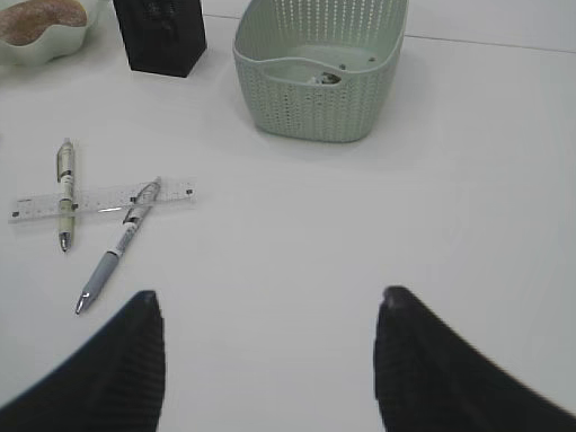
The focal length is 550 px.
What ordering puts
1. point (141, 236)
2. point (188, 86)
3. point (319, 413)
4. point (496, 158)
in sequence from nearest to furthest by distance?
point (319, 413) → point (141, 236) → point (496, 158) → point (188, 86)

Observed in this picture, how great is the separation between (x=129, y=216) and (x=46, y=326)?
111 millimetres

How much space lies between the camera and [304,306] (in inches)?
16.67

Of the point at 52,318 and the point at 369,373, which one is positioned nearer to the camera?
the point at 369,373

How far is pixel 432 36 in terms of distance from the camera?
0.677m

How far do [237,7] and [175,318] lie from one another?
48.9cm

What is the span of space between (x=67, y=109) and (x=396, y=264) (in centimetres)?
39.3

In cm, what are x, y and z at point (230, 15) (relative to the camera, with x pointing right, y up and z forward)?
(-7.7, 27.0, 73.2)

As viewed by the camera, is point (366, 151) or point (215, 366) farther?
point (366, 151)

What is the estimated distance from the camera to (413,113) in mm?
578

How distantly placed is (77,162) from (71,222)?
0.088m

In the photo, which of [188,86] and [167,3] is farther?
[188,86]

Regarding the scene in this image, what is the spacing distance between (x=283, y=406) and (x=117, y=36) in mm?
529

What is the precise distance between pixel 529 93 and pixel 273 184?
30.0cm

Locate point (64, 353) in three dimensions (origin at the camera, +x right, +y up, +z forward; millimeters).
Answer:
(-161, -99, 402)

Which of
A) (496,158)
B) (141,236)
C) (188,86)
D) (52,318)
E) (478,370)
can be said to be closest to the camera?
(478,370)

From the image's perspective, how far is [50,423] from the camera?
0.072m

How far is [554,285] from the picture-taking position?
1.414 ft

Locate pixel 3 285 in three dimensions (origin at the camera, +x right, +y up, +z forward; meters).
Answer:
(-0.227, -0.056, 0.443)

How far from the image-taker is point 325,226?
1.563 feet

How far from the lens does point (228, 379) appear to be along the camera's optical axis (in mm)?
386

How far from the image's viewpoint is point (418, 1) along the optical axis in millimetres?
737

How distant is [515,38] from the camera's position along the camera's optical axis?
2.190 feet
